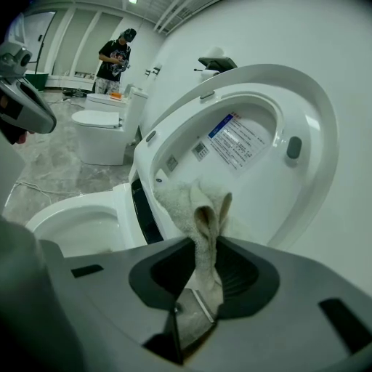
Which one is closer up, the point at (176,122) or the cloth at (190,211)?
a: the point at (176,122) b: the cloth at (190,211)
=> b
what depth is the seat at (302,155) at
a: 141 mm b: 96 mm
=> b
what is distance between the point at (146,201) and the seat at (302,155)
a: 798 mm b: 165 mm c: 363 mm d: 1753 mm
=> c
